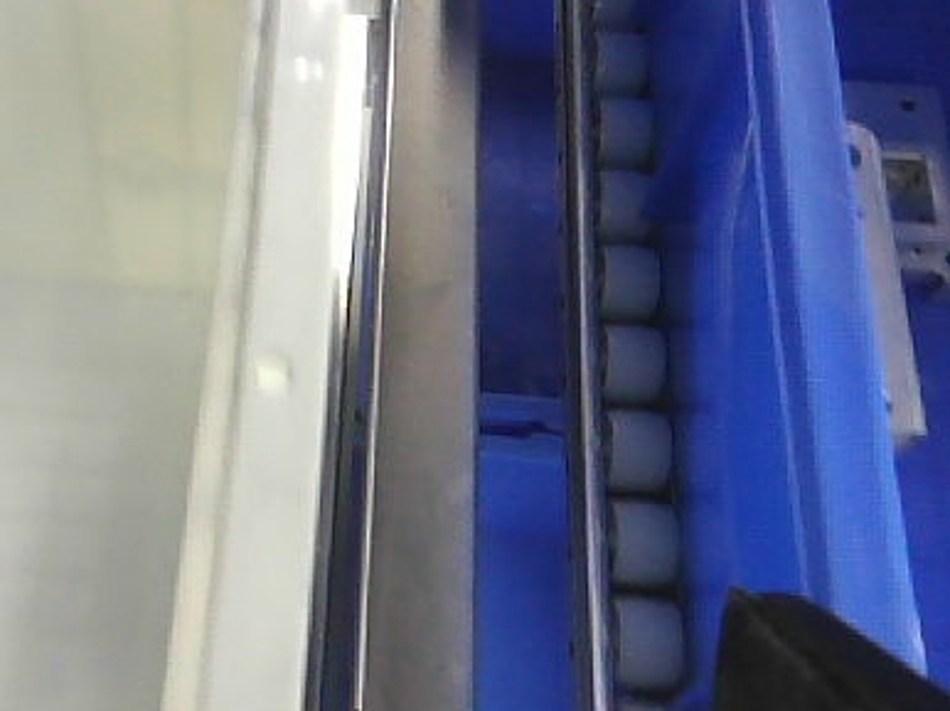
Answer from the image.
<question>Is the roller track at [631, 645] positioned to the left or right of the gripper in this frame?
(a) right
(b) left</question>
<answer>(a) right</answer>
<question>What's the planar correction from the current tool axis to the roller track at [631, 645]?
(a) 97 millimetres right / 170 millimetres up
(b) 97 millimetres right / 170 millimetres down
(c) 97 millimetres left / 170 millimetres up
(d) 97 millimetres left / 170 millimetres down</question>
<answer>(b) 97 millimetres right / 170 millimetres down</answer>
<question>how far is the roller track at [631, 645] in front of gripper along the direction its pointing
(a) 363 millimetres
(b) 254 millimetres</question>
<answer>(b) 254 millimetres</answer>
